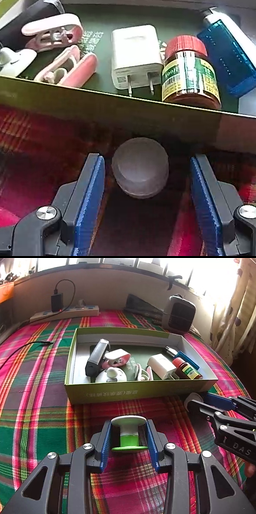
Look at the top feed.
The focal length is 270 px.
In reality, the small translucent round jar @ (140, 167) is 2.7 cm wide.
